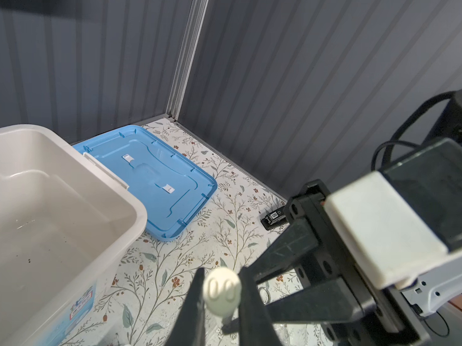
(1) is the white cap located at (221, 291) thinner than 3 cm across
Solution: yes
